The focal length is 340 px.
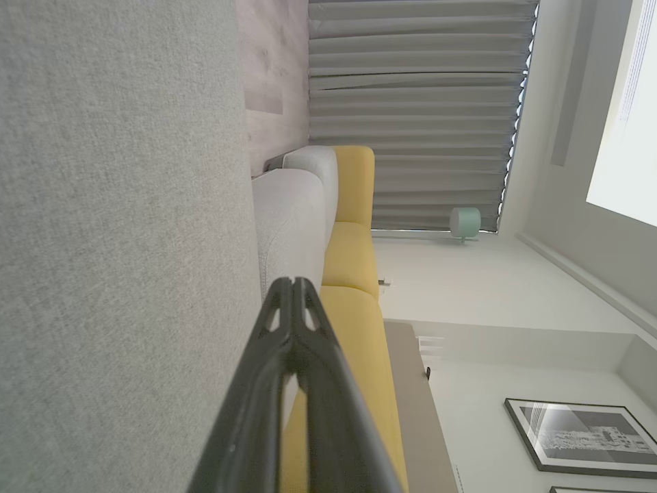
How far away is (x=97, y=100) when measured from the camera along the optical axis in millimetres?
136

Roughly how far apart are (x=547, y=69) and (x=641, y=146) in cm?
115.8

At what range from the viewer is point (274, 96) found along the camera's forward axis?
195.8 cm

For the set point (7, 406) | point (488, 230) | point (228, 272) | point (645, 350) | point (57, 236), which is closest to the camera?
point (7, 406)

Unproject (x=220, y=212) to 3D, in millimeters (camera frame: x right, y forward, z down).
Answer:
(-90, 272, -29)

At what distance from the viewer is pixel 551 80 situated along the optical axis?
3.207 metres

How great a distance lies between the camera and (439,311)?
2.138m

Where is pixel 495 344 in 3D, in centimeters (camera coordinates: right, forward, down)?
(97.9, 204.8, 57.6)

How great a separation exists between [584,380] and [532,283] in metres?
0.757

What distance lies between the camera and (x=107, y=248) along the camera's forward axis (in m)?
0.142

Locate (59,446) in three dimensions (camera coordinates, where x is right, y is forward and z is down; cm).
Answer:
(-10.7, 11.6, 8.0)

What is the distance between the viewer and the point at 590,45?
2849 mm

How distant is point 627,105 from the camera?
2553 millimetres

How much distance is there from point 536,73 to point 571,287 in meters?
1.958

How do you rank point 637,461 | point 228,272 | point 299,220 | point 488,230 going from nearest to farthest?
1. point 228,272
2. point 299,220
3. point 637,461
4. point 488,230

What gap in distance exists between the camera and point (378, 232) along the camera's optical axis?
365.0 cm

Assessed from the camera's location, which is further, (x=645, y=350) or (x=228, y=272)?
(x=645, y=350)

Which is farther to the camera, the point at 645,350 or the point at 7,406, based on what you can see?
the point at 645,350

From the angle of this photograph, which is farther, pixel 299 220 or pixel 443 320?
pixel 443 320

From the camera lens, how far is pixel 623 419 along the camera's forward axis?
172.7 cm

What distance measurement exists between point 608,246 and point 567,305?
0.670 m

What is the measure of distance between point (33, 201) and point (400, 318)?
207.3cm

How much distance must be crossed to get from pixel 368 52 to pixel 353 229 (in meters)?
1.770
